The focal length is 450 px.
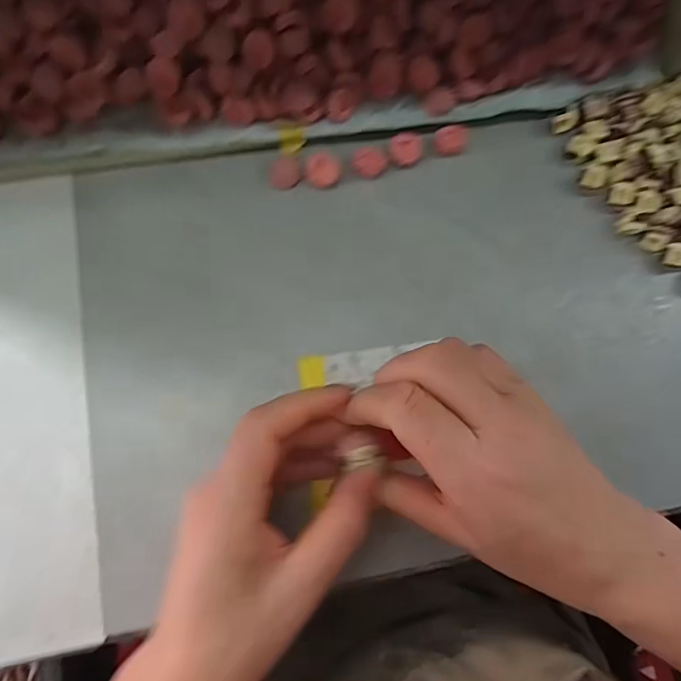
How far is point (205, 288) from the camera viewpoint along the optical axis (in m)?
0.277

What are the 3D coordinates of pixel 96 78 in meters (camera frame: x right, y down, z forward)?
(-0.141, -0.152, 0.261)

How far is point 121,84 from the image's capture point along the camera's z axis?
266 millimetres

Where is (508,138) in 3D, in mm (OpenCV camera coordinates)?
(113, -136, 302)

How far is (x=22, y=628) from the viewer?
9.08 inches

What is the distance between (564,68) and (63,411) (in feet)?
1.251

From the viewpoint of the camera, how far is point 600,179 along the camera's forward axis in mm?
294

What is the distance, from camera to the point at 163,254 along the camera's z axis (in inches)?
10.88

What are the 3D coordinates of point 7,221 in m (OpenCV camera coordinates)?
(-0.200, -0.071, 0.271)

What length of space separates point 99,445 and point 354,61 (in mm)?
274

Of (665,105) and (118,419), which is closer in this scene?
(118,419)

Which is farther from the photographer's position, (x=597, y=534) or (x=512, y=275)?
(x=512, y=275)

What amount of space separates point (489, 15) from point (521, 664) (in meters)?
0.363

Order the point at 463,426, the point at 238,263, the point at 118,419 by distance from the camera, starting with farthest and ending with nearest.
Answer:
the point at 238,263 > the point at 118,419 > the point at 463,426

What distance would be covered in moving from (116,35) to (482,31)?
0.218 metres

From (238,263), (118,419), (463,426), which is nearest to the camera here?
(463,426)

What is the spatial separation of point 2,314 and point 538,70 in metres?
0.369

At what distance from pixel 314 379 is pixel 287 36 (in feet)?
0.667

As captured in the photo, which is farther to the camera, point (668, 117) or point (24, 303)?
point (668, 117)

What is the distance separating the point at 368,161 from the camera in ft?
0.951

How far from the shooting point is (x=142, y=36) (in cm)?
25.2

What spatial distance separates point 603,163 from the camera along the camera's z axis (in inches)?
11.75

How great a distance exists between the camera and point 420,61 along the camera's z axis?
0.281 m
